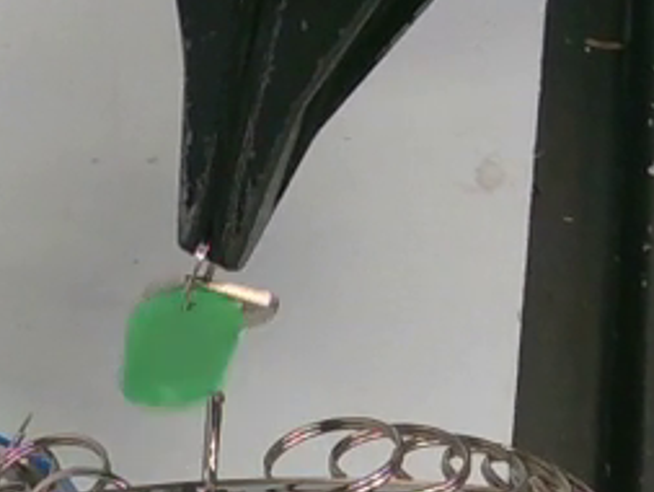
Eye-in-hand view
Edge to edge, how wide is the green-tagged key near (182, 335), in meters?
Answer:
0.021 meters.
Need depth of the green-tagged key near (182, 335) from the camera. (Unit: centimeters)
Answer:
19.3 centimeters.
